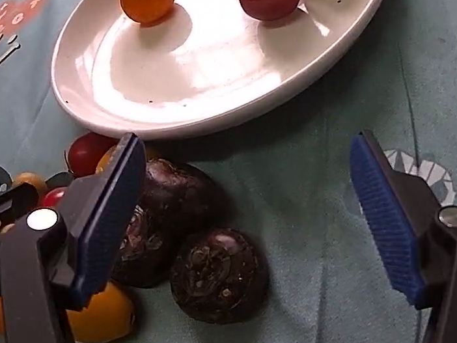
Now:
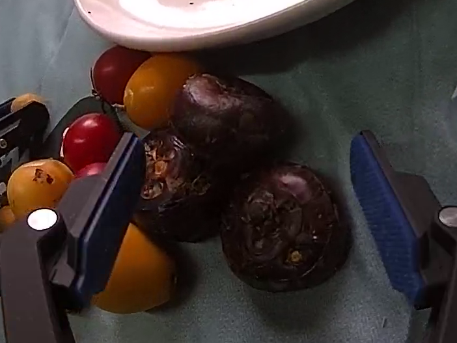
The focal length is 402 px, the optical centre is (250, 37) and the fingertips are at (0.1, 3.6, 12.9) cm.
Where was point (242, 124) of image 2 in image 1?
[187, 197]
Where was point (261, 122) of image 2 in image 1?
[202, 196]
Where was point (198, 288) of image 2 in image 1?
[150, 325]
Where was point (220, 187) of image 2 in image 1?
[169, 246]
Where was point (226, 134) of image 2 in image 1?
[175, 203]
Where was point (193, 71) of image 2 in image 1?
[151, 156]
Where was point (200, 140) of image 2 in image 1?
[156, 207]
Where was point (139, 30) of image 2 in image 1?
[107, 120]
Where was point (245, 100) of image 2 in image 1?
[191, 179]
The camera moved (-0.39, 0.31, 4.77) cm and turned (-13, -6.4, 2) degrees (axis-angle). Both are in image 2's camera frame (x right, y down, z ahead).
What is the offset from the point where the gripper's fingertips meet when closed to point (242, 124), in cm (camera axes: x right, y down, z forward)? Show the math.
In image 1: (187, 197)
Lens distortion: too large to triangulate
Depth ≈ 12.4 cm
Right of the camera = (x - centre x) · depth / focal length = (242 - 250) · 12.4 / 402 = -0.2 cm
Down from the camera = (y - centre y) · depth / focal length = (124 - 37) · 12.4 / 402 = 2.7 cm
Offset = (right, down, depth) - fingertips = (-0.2, 2.7, 12.4) - (0.1, 3.6, 12.9) = (-0.3, -0.9, -0.5) cm
Between the fingers? maybe
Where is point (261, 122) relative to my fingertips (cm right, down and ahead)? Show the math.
In image 1: (202, 196)
Lens distortion: too large to triangulate
Depth ≈ 12.6 cm
Right of the camera = (x - centre x) · depth / focal length = (261 - 250) · 12.6 / 402 = 0.3 cm
Down from the camera = (y - centre y) · depth / focal length = (122 - 37) · 12.6 / 402 = 2.7 cm
Offset = (right, down, depth) - fingertips = (0.3, 2.7, 12.6) - (0.1, 3.6, 12.9) = (0.2, -0.9, -0.3) cm
Between the fingers? yes
